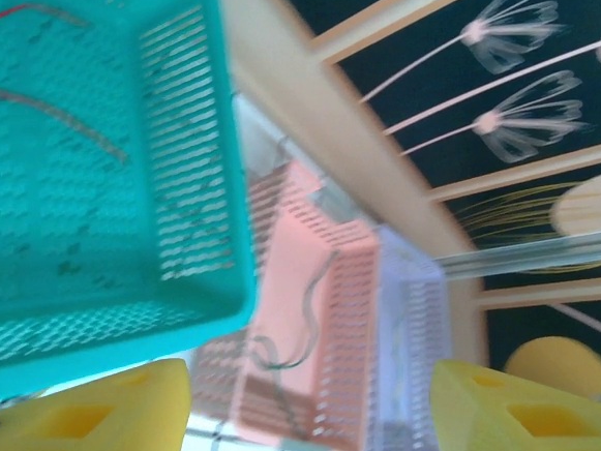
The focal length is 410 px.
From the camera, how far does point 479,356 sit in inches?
32.15

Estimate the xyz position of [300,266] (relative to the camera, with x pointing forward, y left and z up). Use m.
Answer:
(0.563, 0.000, -0.056)

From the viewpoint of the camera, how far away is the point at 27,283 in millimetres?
304

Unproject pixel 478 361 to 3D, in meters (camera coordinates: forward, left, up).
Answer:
(0.811, -0.357, -0.273)

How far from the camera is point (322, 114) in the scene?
1.992 feet

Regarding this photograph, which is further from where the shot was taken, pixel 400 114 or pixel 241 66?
pixel 400 114

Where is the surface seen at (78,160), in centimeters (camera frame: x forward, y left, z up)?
(35.4, 19.2, 5.6)

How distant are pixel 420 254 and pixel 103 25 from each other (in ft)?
1.887

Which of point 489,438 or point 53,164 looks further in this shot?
point 53,164

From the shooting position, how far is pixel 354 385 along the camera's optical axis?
500 mm

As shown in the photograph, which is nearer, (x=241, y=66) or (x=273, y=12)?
(x=273, y=12)

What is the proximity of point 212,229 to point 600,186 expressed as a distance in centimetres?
63.5

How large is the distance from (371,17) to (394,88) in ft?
0.352

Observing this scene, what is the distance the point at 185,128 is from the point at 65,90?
0.105m

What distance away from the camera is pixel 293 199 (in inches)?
20.75

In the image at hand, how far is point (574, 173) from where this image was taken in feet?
2.079

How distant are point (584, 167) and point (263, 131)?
1.610 ft

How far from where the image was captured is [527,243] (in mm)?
826

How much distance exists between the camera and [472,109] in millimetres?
557

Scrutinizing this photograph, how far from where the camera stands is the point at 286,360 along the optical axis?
1.655ft

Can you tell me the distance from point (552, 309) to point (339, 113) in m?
0.566

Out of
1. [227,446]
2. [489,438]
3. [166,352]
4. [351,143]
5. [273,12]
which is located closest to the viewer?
[489,438]

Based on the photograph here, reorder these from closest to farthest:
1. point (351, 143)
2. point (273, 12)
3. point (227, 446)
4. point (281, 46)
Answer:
point (227, 446) < point (273, 12) < point (281, 46) < point (351, 143)
